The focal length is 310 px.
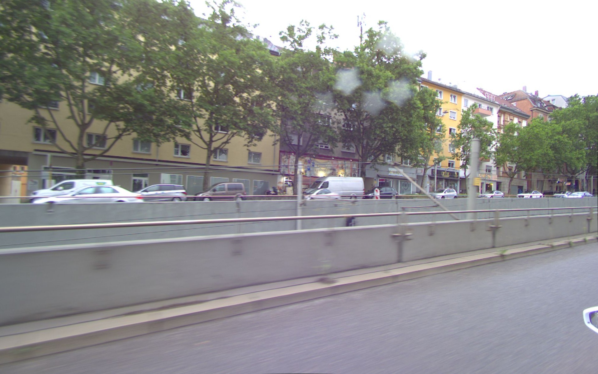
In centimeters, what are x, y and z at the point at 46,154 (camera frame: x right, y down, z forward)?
(-1819, -239, 2190)

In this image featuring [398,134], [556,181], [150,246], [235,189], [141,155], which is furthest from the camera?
[556,181]

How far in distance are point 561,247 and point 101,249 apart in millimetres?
14274

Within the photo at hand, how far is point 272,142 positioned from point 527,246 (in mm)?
28485

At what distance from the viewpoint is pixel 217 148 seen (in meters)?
34.2

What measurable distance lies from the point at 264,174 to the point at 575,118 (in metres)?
59.6

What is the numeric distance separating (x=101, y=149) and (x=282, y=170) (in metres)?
18.7

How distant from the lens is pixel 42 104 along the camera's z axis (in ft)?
76.1

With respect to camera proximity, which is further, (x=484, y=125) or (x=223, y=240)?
(x=484, y=125)

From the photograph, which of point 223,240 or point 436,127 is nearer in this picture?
point 223,240

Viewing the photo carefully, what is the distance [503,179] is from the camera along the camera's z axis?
61.0m

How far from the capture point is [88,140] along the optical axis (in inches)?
1123

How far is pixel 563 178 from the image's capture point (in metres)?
73.7

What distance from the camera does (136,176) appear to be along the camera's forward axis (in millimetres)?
30479

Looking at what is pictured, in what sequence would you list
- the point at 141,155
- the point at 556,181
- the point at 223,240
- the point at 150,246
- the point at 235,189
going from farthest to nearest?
the point at 556,181 > the point at 141,155 > the point at 235,189 > the point at 223,240 > the point at 150,246

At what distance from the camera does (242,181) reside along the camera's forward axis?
3546 centimetres

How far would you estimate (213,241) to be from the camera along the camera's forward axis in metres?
13.1

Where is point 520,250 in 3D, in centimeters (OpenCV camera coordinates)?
(526, 141, 736)

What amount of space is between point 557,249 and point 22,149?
35.6 metres

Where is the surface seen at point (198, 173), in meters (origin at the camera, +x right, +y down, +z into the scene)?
(-11.07, -1.64, 32.96)

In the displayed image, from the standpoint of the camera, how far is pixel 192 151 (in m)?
32.6

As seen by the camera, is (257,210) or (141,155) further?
(141,155)

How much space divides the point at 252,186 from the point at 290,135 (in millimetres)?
7547
